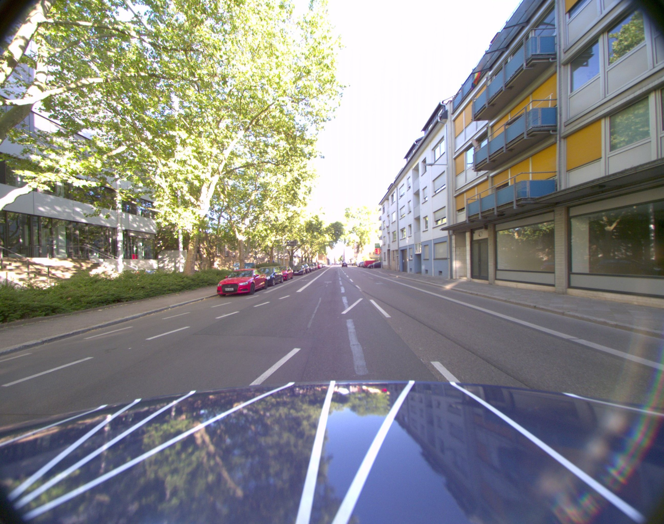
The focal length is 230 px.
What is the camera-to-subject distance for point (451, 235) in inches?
688

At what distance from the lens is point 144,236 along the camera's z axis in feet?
86.4

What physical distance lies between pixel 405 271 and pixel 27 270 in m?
31.5

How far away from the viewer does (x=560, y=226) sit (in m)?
9.00

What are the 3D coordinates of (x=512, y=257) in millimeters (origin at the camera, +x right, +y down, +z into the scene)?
(9855, -388, 12789)

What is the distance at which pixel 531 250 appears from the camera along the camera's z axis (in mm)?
12759

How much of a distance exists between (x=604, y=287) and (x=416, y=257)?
60.7 feet

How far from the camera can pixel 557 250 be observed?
914cm

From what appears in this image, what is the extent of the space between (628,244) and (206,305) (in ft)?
72.5

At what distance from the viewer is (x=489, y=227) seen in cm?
1314

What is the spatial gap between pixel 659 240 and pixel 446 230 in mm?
13062

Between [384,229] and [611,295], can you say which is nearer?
[611,295]

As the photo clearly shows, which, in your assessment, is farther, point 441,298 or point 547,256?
point 547,256

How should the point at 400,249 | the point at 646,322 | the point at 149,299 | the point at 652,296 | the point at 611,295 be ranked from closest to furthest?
1. the point at 646,322
2. the point at 652,296
3. the point at 611,295
4. the point at 149,299
5. the point at 400,249

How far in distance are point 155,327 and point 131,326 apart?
3.79 feet

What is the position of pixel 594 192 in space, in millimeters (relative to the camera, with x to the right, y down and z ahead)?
(7832, -2171, 6987)

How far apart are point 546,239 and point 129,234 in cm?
3494

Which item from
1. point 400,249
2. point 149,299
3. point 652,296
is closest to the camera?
point 652,296

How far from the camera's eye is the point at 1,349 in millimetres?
5052

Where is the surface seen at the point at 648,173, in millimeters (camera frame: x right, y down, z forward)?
(7715, -2220, 5709)

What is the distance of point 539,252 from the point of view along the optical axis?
12768 millimetres

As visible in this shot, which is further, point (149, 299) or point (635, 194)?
point (149, 299)

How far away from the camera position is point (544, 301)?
27.9 ft
